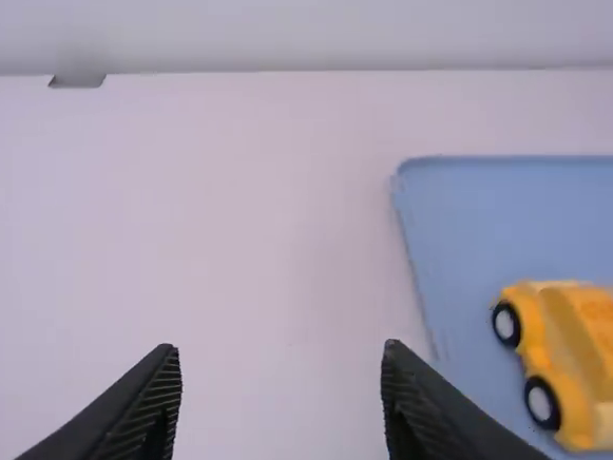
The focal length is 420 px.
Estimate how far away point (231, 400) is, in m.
0.255
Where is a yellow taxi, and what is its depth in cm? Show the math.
Pixel: (560, 362)
Edges: (551, 281), (551, 433)
Apparent span = 433 − 281 = 152 px
Actual span ≈ 8.4 cm
Depth = focal length × actual span / apparent span = 420 × 8.4 / 152 = 23.2 cm
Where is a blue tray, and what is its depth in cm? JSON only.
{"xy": [464, 209], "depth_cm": 35.1}
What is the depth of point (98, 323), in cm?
29.0
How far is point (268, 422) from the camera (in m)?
0.247
